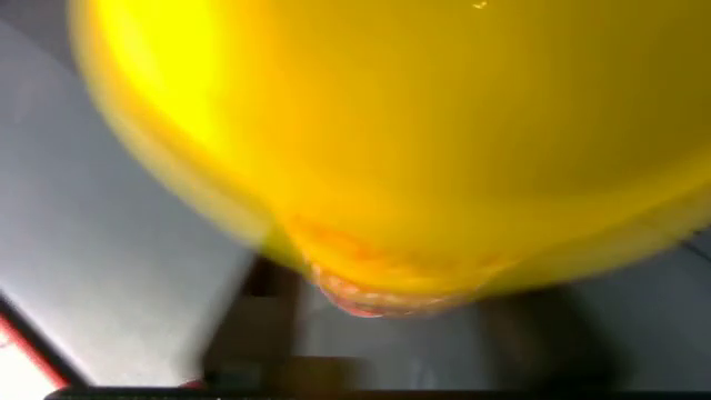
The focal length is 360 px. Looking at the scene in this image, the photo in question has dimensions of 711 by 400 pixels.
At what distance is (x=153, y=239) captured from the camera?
249 mm

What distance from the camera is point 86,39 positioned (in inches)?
11.89

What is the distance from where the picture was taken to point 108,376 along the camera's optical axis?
0.220m

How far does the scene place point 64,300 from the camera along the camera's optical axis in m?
0.237

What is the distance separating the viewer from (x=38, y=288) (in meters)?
0.241

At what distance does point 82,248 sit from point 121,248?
2.9cm

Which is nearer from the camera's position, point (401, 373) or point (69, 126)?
point (401, 373)

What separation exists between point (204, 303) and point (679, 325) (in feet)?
0.965

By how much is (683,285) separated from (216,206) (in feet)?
0.997

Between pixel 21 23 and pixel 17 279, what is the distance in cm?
23.3

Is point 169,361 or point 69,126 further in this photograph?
point 69,126

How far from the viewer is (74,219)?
260mm

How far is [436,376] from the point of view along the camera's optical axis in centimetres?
21.0

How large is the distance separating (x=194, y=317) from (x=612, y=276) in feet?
0.875

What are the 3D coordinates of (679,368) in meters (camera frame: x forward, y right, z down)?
(0.214, 0.192, 0.098)

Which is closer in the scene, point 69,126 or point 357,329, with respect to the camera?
point 357,329

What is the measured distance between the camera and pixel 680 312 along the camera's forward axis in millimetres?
223

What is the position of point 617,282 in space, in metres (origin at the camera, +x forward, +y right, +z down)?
(0.229, 0.167, 0.051)

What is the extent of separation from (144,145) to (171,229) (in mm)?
73

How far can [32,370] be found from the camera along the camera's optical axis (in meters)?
0.217

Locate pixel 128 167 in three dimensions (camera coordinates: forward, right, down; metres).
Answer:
(0.270, -0.169, -0.026)
